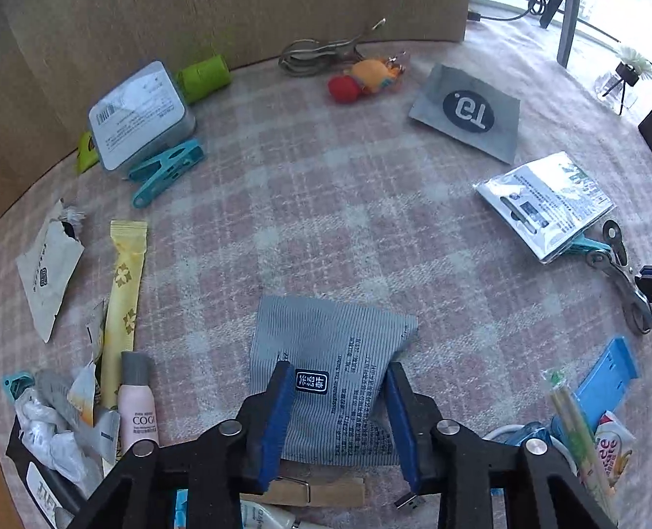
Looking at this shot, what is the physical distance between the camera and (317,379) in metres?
0.115

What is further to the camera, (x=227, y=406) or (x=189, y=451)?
(x=227, y=406)

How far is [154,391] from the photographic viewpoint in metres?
0.126

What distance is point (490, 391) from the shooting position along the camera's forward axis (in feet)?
0.388

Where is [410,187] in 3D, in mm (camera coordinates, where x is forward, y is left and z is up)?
(155, -45, 42)

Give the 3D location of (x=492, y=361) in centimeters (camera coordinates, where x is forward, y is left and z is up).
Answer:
(12.3, -8.0, -4.5)

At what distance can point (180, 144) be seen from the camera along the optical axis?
6.84 inches

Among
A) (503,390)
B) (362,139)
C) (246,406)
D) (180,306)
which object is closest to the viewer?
(246,406)

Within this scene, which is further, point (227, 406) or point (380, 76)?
point (380, 76)

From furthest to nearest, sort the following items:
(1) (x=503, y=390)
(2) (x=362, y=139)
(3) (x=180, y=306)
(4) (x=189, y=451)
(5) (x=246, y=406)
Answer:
(2) (x=362, y=139), (3) (x=180, y=306), (1) (x=503, y=390), (5) (x=246, y=406), (4) (x=189, y=451)

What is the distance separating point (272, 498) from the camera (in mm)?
98

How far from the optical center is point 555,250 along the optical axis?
123mm

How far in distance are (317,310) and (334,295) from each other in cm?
1.3

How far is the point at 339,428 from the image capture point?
10.9 centimetres

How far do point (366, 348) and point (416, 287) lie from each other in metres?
0.040

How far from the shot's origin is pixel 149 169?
163 mm

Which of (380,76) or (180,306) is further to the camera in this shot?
(380,76)

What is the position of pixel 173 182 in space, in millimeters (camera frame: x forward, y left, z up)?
(166, 95, 53)

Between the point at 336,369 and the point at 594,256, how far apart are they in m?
0.177

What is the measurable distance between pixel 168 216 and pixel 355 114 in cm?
13.0

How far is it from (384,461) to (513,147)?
0.659ft

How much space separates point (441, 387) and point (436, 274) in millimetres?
54

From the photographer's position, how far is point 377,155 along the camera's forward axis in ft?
0.534
